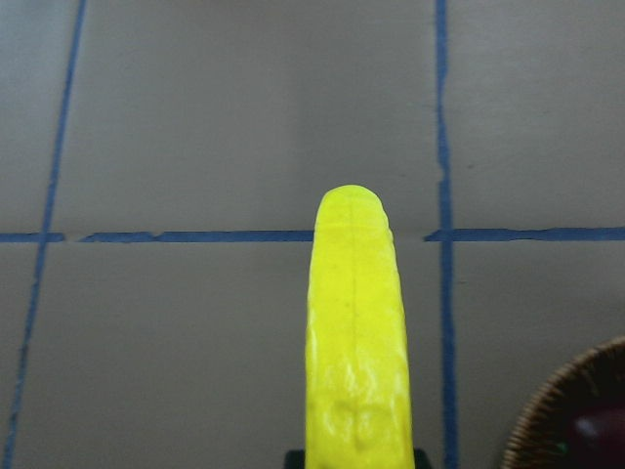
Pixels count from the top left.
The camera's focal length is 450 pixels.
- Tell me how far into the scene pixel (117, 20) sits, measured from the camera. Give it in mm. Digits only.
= 506
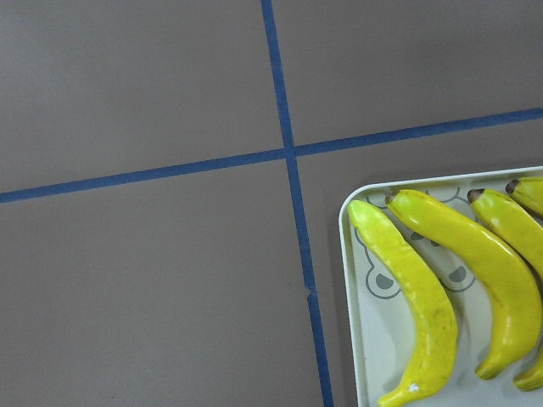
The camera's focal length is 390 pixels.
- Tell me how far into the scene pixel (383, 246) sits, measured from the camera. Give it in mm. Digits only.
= 345
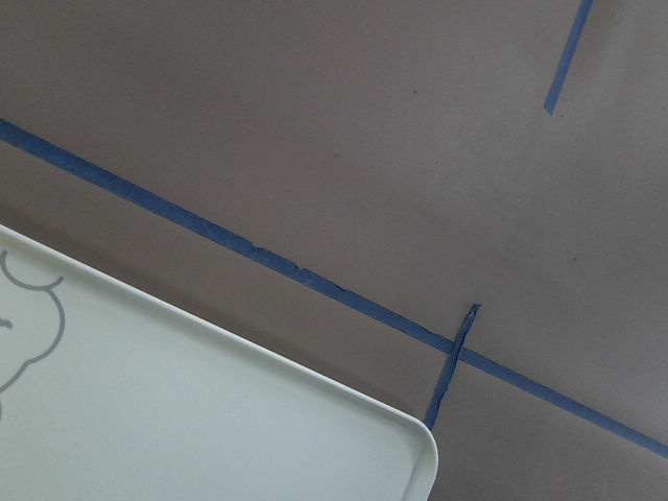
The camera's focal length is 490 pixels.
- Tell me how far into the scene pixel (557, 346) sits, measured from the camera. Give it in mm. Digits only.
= 391
